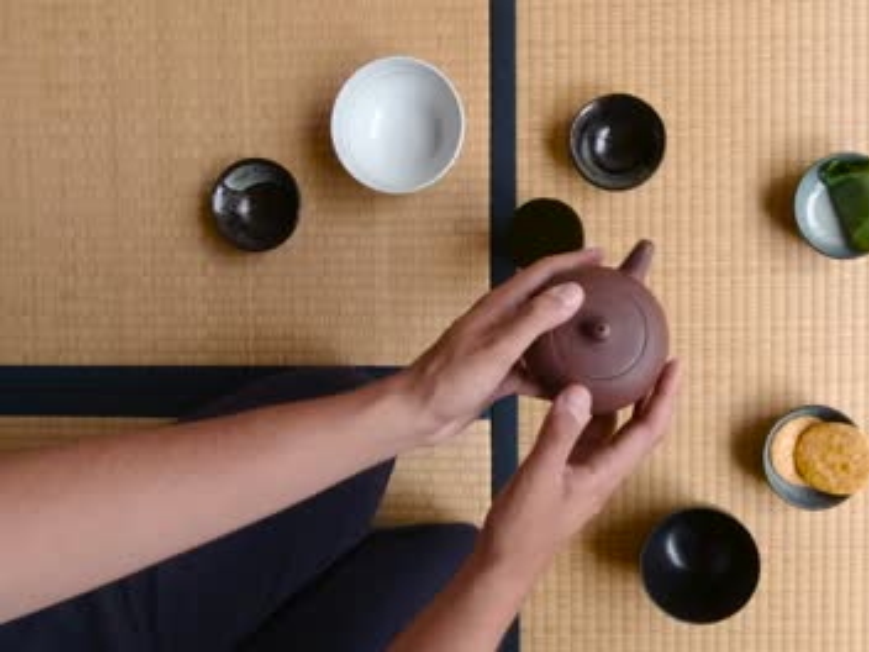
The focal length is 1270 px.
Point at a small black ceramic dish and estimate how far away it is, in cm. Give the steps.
Location: (699, 564)
Edge pixels: (643, 554), (759, 574)
Size in pixels = √((759 - 643)² + (574 - 554)²) = 118 px
Physical size ≈ 10.1 cm
Depth = focal length · physical size / size in pixels = 1270 · 10.1 / 118 = 108.7 cm
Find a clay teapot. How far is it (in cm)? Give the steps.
Location: (606, 337)
Edge pixels: (591, 411), (652, 243)
Size in pixels = √((652 - 591)² + (411 - 243)²) = 179 px
Physical size ≈ 12.6 cm
Depth = focal length · physical size / size in pixels = 1270 · 12.6 / 179 = 89.4 cm
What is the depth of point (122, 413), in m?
1.150
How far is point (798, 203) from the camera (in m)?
1.083
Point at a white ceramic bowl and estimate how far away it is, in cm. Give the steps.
Location: (398, 124)
Edge pixels: (391, 193), (406, 58)
Size in pixels = √((406 - 391)² + (193 - 58)²) = 136 px
Physical size ≈ 12.1 cm
Depth = focal length · physical size / size in pixels = 1270 · 12.1 / 136 = 113.0 cm
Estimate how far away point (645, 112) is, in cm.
109.4
